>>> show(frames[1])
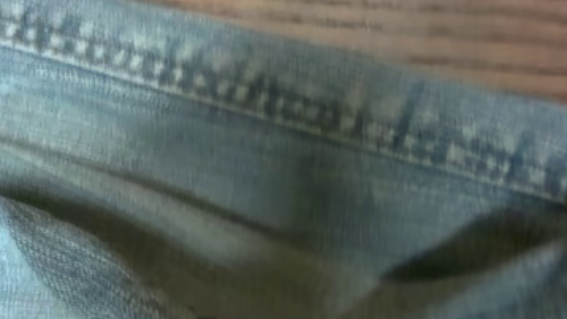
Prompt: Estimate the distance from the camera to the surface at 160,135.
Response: 11.2 centimetres

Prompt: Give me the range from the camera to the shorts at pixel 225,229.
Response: 11.1 centimetres

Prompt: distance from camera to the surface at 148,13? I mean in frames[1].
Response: 11.2 centimetres

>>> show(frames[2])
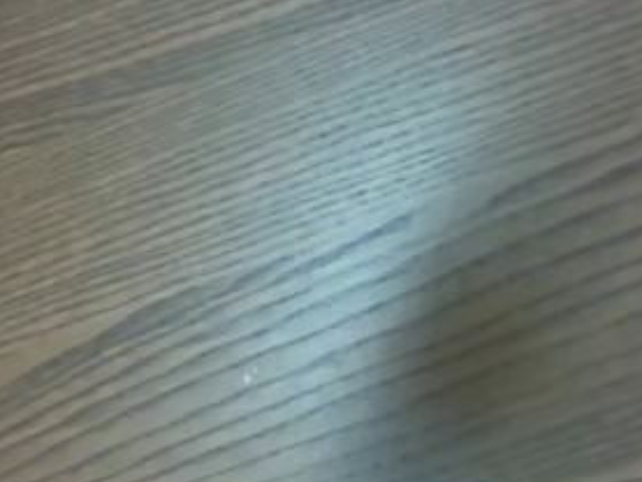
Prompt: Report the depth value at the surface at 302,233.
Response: 30.3 centimetres

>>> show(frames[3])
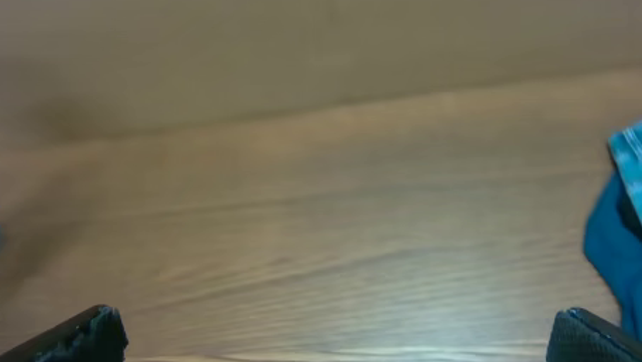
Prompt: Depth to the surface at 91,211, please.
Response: 73.8 centimetres

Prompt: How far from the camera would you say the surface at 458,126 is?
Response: 66.4 centimetres

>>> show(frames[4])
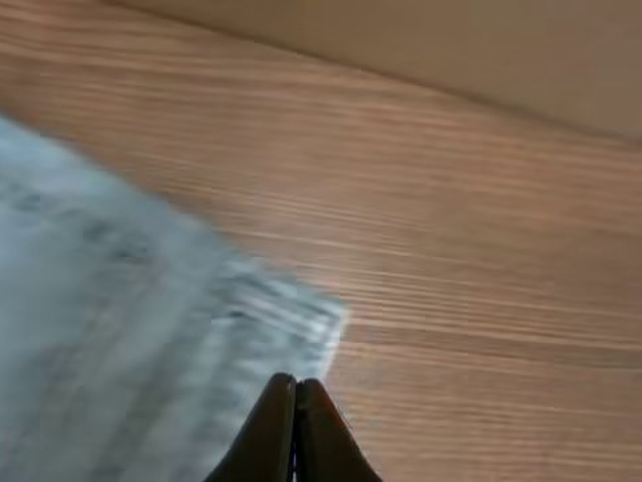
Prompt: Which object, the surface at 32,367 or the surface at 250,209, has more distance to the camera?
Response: the surface at 250,209

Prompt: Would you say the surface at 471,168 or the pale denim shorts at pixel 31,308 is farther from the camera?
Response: the surface at 471,168

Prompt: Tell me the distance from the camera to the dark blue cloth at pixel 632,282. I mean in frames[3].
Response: 48.4 centimetres

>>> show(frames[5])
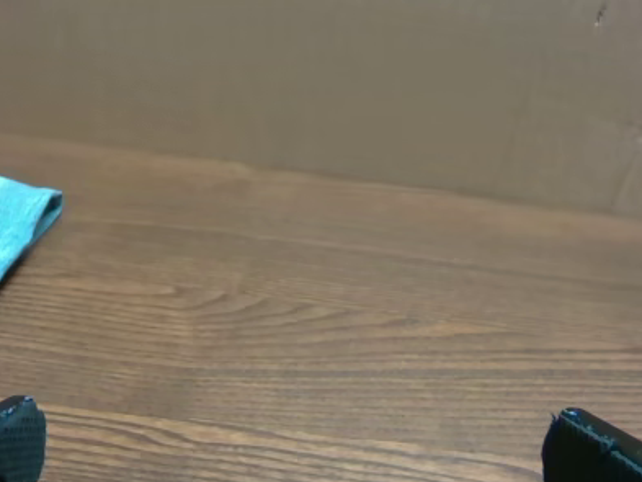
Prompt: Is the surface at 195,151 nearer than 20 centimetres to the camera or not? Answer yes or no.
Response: no

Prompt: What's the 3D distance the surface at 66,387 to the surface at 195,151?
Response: 36.7 centimetres

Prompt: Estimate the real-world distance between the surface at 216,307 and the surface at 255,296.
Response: 3.3 centimetres

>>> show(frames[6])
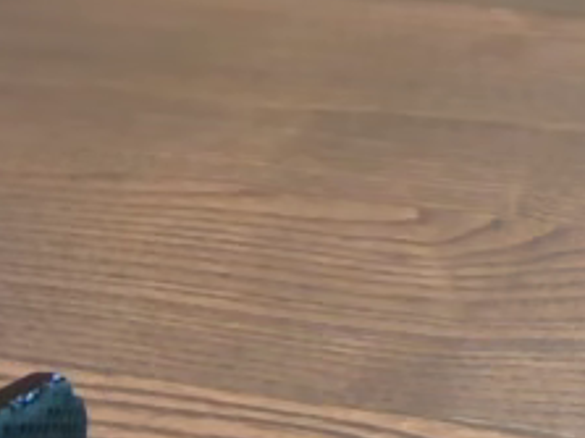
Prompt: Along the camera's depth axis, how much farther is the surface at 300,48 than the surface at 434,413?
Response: 24.4 centimetres

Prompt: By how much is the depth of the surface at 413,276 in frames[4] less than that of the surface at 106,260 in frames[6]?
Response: 11.8 centimetres

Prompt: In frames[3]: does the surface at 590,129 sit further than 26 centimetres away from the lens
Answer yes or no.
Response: yes

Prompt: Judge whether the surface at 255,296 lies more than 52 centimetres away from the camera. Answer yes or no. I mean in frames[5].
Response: no

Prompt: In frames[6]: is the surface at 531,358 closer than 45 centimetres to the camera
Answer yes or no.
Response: yes

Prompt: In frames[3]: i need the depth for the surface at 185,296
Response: 62.3 centimetres

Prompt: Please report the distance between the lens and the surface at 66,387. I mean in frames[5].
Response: 29.7 centimetres

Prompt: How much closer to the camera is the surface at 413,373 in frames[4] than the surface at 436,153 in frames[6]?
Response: 17.9 centimetres

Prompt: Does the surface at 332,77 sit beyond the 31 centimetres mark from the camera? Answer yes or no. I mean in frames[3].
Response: yes

